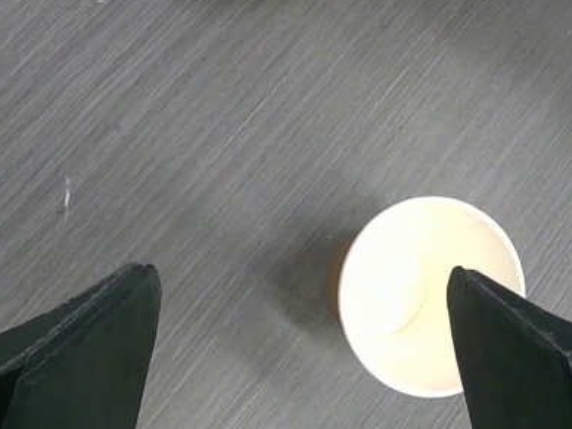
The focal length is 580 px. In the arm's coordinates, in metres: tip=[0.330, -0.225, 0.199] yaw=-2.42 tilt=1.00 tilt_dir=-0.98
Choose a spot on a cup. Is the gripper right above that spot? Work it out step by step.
Cup: pixel (397, 264)
Where the gripper would land: (244, 276)
Offset right in the image ≈ 0.089 m
Offset up in the image ≈ 0.006 m
Image right, in the arm's axes = (cos(yaw), sin(yaw)) = (cos(-2.42), sin(-2.42)) = (-0.751, -0.661)
Image up, in the arm's axes = (-sin(yaw), cos(yaw)) = (0.661, -0.751)
Move = offset right × image right + offset up × image up = 0.089 × (-0.751, -0.661) + 0.006 × (0.661, -0.751) = (-0.063, -0.063) m
New position = tip + move = (0.330, -0.225) + (-0.063, -0.063) = (0.267, -0.288) m
Length of the move = √((-0.063)² + (-0.063)²) = 0.089 m
Lined up (within 0.02 m)? 0.089 ≥ 0.02, so no
